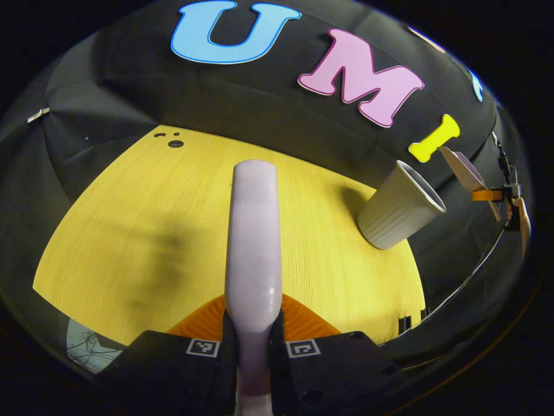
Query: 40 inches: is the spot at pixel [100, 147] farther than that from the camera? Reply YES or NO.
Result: NO
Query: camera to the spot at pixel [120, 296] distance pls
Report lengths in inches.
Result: 7.1 inches
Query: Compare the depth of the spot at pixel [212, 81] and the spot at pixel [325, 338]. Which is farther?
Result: The spot at pixel [212, 81]
